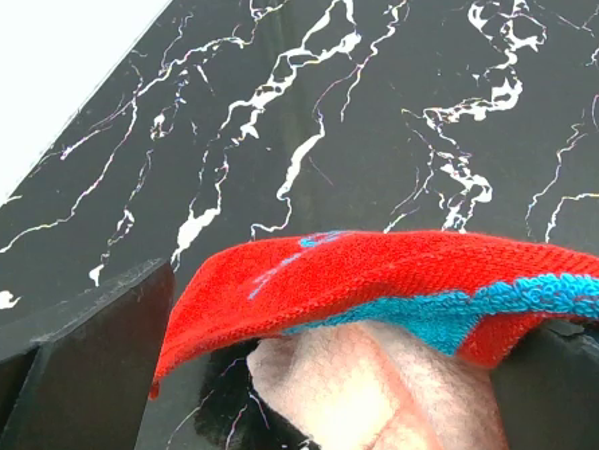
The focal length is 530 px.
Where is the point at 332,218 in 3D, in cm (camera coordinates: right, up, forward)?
(1.7, 0.3, 26.8)

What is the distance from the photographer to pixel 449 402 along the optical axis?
13.3 centimetres

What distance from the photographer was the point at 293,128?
30.4cm

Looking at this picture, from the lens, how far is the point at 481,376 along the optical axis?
5.14 inches

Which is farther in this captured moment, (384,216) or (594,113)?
(594,113)

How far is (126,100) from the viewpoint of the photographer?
0.333 meters

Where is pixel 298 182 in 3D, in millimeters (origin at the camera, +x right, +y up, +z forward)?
(0, 23, 283)

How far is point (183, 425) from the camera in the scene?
222 millimetres

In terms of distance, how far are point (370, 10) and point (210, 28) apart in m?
0.111

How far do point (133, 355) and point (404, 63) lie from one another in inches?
10.27

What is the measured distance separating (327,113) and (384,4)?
11.0 cm

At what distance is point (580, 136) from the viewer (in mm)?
278

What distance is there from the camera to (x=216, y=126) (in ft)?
1.023

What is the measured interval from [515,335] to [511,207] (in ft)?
0.553

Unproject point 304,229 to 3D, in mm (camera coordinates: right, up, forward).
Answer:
(3, -2, 266)

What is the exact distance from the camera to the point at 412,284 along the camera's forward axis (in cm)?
10.8

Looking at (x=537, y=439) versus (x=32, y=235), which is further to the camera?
(x=32, y=235)

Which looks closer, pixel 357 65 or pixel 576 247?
pixel 576 247

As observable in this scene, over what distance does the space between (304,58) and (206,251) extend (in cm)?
14.8

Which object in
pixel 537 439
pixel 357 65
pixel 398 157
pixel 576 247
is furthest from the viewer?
pixel 357 65

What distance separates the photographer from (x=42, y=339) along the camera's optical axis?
89 millimetres

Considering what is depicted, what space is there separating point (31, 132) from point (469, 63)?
0.274 metres

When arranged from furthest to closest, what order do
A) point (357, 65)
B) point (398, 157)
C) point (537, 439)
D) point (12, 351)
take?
point (357, 65) > point (398, 157) > point (537, 439) > point (12, 351)
